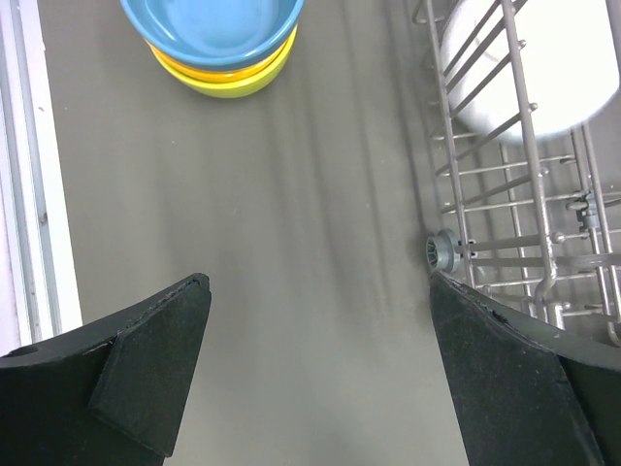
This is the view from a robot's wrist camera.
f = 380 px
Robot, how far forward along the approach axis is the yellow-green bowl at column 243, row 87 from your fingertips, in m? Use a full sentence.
The gripper's remaining advance to be level with the yellow-green bowl at column 243, row 87 is 0.175 metres.

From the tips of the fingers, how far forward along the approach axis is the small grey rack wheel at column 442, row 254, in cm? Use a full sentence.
Depth-wise, along the approach, the small grey rack wheel at column 442, row 254 lies in front of the fingers by 9.1 centimetres.

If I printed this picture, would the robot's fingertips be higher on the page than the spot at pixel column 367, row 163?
No.

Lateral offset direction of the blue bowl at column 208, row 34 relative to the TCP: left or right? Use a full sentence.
The side of the gripper that the blue bowl at column 208, row 34 is on is the left.

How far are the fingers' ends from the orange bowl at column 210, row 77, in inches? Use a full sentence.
The separation between the fingertips and the orange bowl at column 210, row 77 measures 6.8 inches.

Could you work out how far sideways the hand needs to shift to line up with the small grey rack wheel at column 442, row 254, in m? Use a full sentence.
The horizontal offset in the image from the tool tip to the small grey rack wheel at column 442, row 254 is 0.094 metres to the right.

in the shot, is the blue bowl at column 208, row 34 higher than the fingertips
Yes.

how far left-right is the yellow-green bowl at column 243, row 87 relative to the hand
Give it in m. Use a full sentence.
The horizontal offset in the image from the tool tip to the yellow-green bowl at column 243, row 87 is 0.055 metres to the left.

